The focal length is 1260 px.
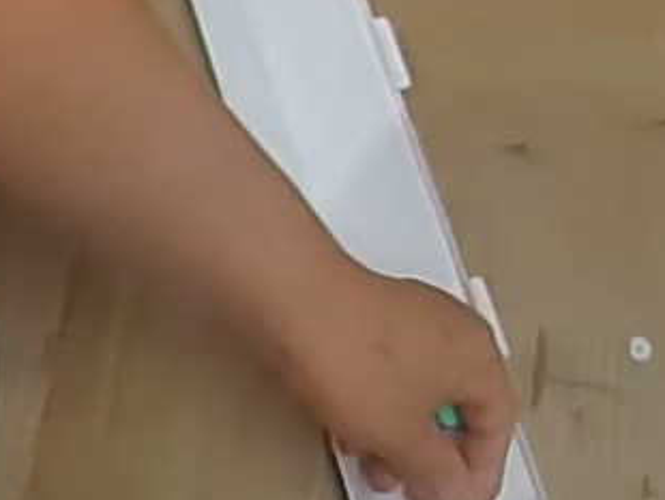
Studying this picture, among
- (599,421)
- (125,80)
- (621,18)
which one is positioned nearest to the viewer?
(125,80)

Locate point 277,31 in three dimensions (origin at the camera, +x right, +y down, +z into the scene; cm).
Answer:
(-2.4, -9.8, 56.3)

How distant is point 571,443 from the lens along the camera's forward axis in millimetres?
515

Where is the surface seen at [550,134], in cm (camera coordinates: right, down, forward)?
(9.6, -5.1, 55.2)

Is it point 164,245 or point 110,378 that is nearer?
point 164,245

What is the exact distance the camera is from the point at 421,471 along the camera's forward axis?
465mm

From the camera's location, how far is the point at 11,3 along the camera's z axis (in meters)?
0.341

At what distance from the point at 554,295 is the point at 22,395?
0.731 ft

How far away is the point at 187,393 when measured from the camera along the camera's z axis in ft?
1.699

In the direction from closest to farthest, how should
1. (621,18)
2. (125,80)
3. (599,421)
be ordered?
1. (125,80)
2. (599,421)
3. (621,18)

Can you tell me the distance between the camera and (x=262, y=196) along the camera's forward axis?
39.8 cm

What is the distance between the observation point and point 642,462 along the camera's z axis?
0.510 metres

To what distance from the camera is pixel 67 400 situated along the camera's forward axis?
52.6cm

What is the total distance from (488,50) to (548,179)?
0.220 feet

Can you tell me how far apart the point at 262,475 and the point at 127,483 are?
0.055 m

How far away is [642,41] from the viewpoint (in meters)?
0.563

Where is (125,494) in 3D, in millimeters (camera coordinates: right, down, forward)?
(-82, 98, 520)

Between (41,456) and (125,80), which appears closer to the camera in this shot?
(125,80)

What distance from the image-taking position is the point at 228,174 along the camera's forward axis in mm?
389

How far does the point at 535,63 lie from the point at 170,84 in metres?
0.238

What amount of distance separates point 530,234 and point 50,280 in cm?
20.0

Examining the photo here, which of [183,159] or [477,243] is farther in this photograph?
[477,243]
